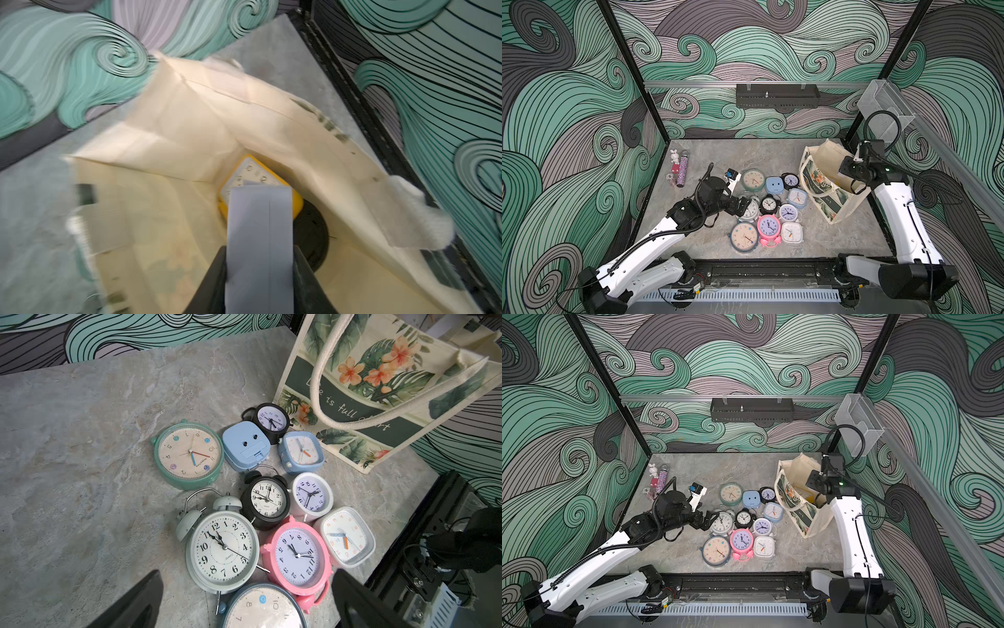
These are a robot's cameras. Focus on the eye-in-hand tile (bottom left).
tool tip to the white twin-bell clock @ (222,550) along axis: 12 centimeters
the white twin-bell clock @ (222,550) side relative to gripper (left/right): Left
